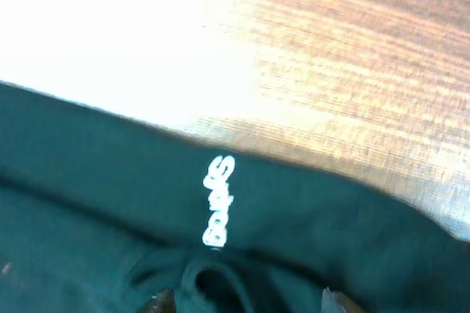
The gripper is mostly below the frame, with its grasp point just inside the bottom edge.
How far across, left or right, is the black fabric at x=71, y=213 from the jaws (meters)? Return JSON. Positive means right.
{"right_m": -0.114}
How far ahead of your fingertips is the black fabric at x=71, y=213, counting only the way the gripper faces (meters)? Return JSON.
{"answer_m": 0.103}
